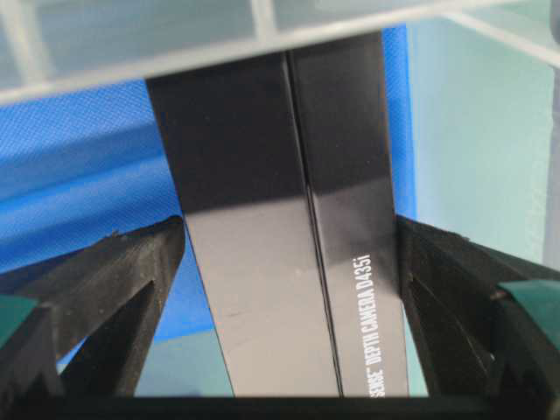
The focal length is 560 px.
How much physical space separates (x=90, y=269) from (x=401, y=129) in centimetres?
14.4

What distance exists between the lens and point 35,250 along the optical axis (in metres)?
0.234

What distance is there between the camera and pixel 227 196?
13.4 centimetres

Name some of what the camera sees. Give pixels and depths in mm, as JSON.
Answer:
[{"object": "box", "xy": [280, 228], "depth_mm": 139}]

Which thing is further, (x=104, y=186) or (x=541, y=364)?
(x=104, y=186)

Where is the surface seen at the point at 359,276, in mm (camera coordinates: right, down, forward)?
(24, 19, 149)

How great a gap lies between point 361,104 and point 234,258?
49 mm

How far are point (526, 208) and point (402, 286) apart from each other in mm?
56

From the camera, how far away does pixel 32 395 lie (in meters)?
0.097

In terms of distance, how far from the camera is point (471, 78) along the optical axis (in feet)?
0.616

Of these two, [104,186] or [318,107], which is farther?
[104,186]

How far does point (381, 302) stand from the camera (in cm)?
15.4

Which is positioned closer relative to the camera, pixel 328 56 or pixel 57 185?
pixel 328 56

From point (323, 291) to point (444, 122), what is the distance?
0.092 m

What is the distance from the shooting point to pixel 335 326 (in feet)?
0.511

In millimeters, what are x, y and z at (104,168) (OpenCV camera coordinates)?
(-67, -15, 222)

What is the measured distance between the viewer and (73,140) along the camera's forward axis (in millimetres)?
212

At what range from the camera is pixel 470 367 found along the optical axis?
0.409 ft
